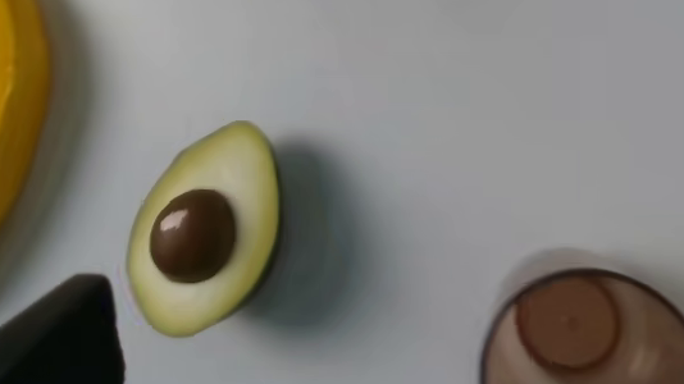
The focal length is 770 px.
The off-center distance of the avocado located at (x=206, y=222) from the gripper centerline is 2.9 inches to the left.
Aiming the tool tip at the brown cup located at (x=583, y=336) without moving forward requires 2.2 inches to the right and 3.2 inches down.
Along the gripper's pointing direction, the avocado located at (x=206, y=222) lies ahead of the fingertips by 6.4 inches.
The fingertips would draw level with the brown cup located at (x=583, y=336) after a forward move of 3.6 inches.
